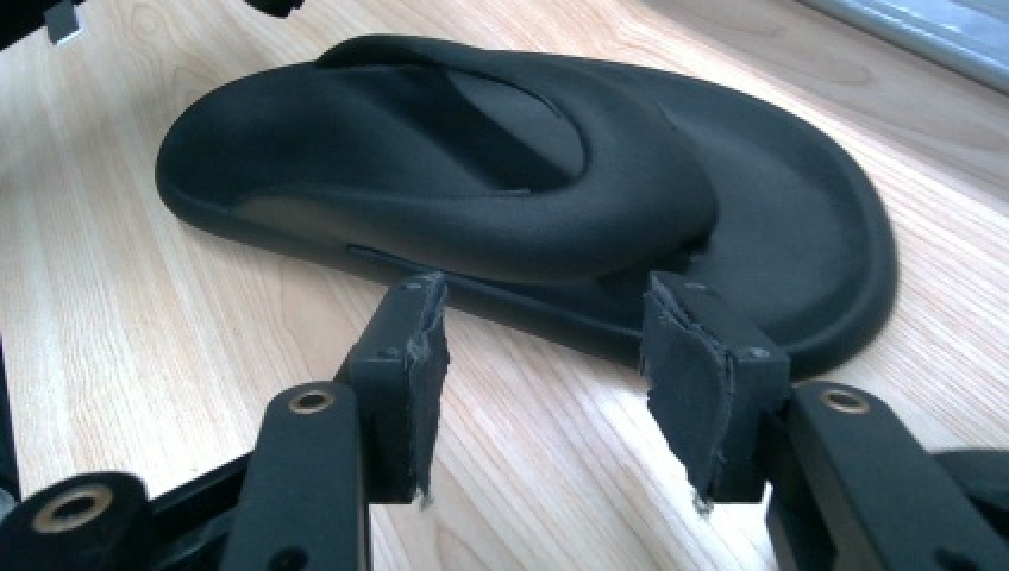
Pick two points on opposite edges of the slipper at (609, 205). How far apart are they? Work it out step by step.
Actual span: about 26.7 cm
Edges: (221, 89), (893, 291)
Apparent span = sqrt((893 - 221)^2 + (291 - 89)^2) = 702 px
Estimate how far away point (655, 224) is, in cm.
11.8
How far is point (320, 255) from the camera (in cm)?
20.0
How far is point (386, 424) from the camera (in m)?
0.07
